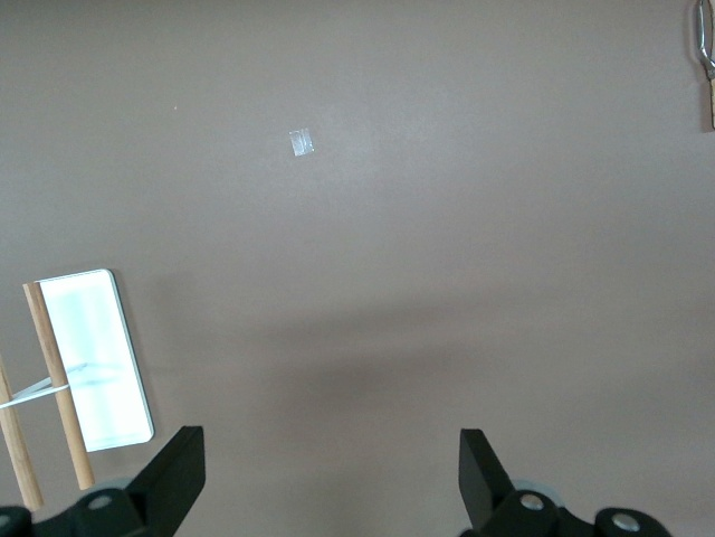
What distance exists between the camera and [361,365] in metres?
0.583

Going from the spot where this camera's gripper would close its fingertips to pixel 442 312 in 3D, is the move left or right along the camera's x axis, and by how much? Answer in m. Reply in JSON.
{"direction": "right", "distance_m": 0.119}

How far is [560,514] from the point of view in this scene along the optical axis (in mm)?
101

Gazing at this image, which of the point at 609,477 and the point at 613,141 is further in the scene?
the point at 609,477

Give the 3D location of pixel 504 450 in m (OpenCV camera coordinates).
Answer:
(0.199, 0.245, 0.597)

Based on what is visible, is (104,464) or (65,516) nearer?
(65,516)

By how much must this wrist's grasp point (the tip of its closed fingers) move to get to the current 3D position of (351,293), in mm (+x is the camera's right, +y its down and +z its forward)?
(-2, -36, 406)

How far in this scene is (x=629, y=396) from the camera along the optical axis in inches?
23.05

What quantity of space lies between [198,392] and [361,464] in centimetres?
24.6

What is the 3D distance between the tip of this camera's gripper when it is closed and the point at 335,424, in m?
0.454

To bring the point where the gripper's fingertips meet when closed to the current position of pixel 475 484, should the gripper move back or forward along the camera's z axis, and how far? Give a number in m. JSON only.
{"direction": "back", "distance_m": 0.037}

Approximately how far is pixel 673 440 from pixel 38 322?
0.811 metres

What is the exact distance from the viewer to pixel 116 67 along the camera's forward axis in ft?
1.754

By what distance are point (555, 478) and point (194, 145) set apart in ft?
2.170

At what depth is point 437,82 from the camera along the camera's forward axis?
0.535 metres

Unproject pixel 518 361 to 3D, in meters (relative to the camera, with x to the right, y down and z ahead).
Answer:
(0.212, 0.119, 0.581)

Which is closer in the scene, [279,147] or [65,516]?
[65,516]

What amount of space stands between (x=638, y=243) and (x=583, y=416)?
244mm

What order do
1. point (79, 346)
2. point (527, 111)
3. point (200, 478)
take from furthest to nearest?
1. point (79, 346)
2. point (527, 111)
3. point (200, 478)

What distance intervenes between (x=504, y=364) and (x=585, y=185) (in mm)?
255

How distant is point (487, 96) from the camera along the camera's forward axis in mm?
537

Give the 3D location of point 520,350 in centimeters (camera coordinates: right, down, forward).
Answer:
(21.3, 10.4, 57.9)

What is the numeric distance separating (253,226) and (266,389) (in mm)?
221

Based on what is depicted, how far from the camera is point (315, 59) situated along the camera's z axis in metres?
0.533

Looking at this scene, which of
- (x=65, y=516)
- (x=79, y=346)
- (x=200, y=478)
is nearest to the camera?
(x=65, y=516)

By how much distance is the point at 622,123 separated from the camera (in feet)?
1.773

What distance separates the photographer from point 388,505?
0.609 meters
